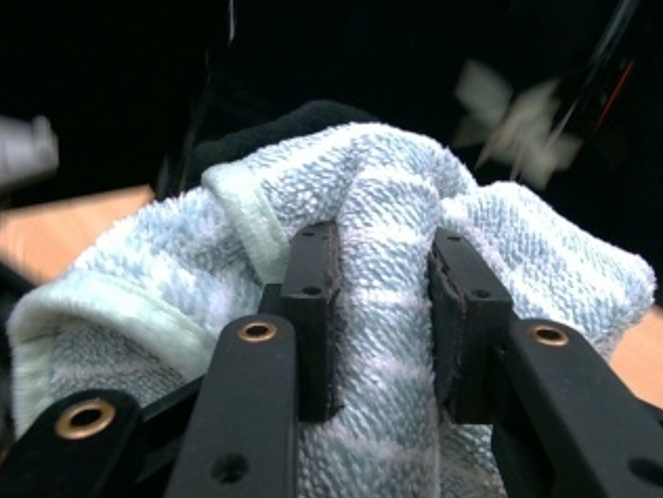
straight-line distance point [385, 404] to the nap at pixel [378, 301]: 1.8 cm.
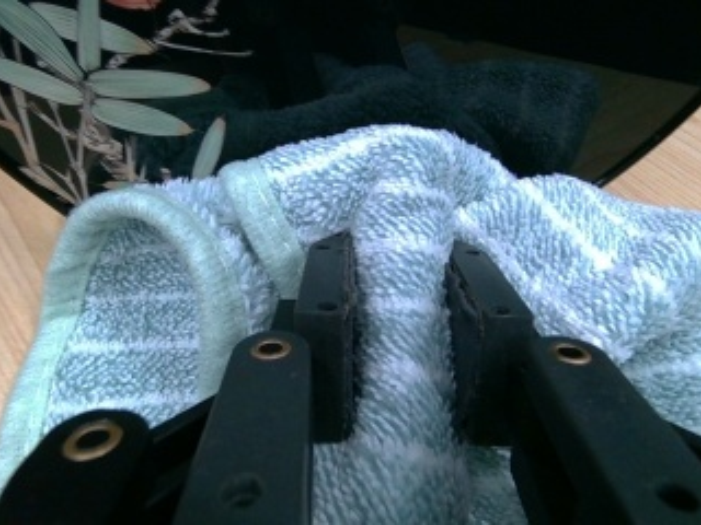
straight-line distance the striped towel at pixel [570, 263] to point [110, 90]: 9.8 cm.
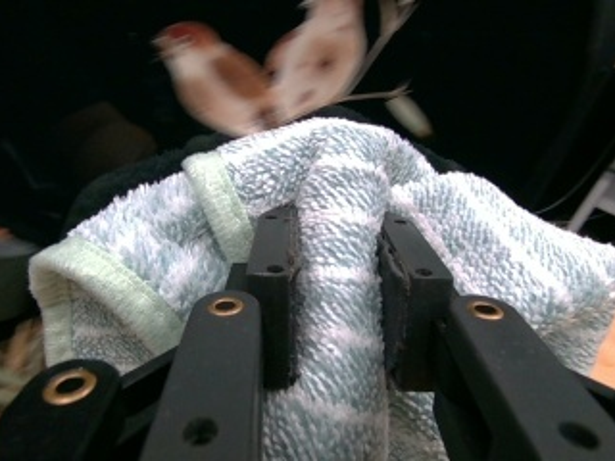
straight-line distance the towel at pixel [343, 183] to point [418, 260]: 2.6 cm.
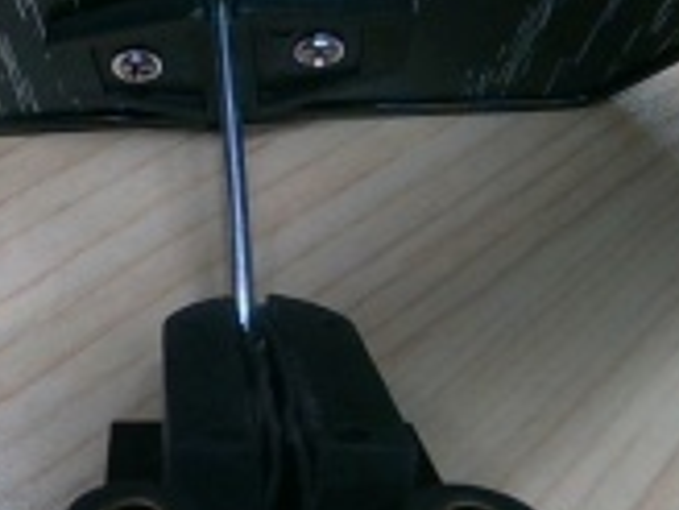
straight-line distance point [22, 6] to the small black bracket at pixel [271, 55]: 2.7 cm.
